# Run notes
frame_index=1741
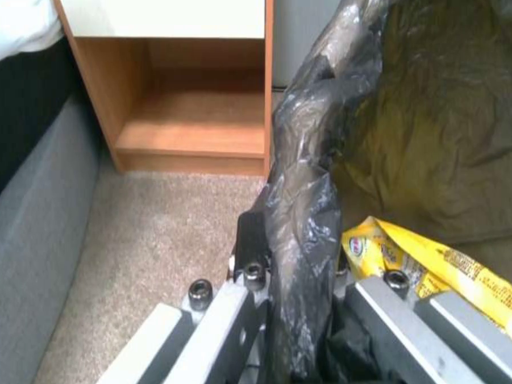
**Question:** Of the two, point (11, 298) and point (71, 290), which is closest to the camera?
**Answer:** point (11, 298)

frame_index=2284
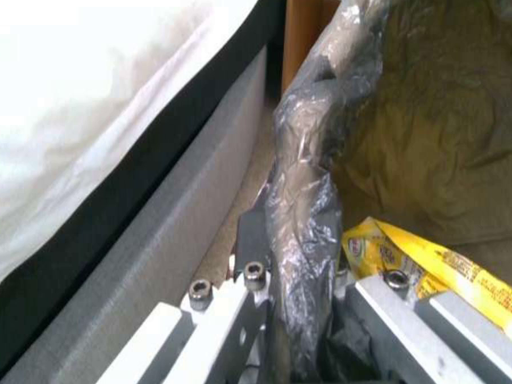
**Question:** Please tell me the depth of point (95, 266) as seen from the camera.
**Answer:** around 0.397 m

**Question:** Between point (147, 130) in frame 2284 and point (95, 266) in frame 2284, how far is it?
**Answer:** around 0.163 m

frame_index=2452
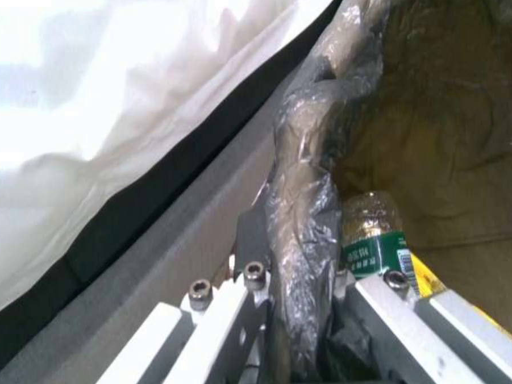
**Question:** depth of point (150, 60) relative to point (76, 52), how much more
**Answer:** around 0.040 m

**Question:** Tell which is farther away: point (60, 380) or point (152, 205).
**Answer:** point (152, 205)

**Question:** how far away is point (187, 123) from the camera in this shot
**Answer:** around 0.336 m

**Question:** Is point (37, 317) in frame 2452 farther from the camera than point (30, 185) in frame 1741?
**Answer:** no

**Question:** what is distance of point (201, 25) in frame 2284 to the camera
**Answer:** around 0.347 m

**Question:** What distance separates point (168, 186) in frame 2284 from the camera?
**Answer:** around 0.478 m

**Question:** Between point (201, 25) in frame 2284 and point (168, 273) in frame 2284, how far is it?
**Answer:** around 0.309 m

